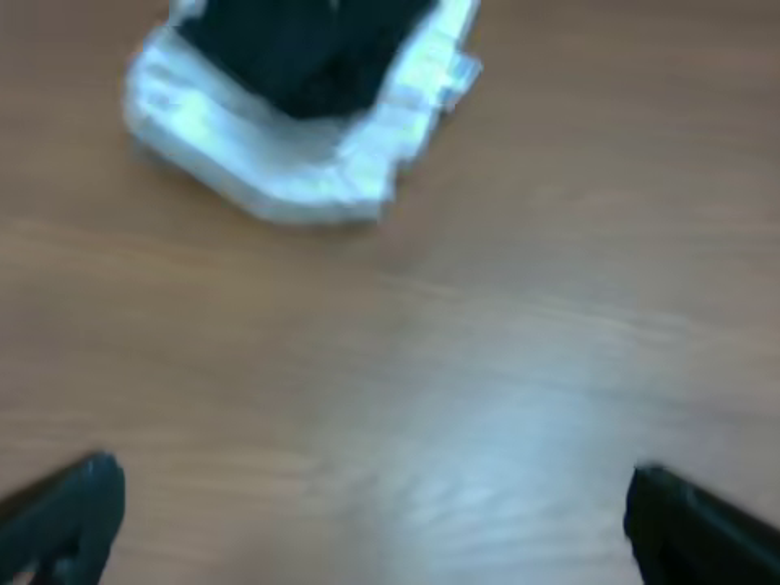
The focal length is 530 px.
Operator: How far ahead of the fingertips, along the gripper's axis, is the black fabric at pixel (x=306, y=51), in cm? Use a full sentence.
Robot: Ignoring sideways offset, the black fabric at pixel (x=306, y=51) is ahead of the fingertips along the approach axis by 36.2 centimetres.
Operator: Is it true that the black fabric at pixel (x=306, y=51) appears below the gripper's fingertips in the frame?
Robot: No.
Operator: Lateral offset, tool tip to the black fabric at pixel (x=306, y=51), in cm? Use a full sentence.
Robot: The left/right gap between the gripper fingers and the black fabric at pixel (x=306, y=51) measures 5.5 centimetres left.
